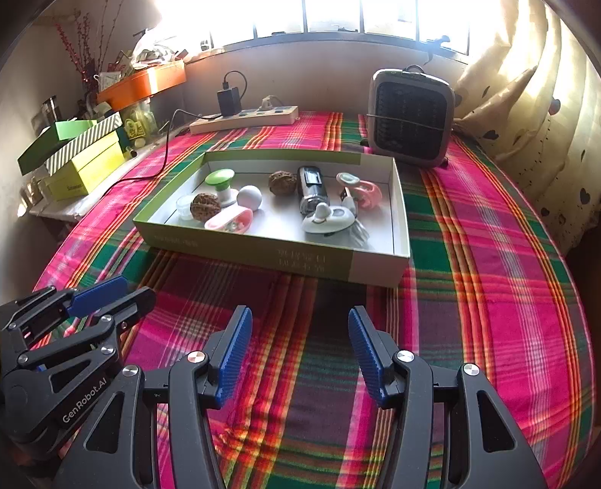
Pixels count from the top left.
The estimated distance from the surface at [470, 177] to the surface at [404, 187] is 14.3 cm.
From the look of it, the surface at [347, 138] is 36.6 cm from the camera.
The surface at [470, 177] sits 27.9 cm from the camera.
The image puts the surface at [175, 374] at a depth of 6.3 cm.
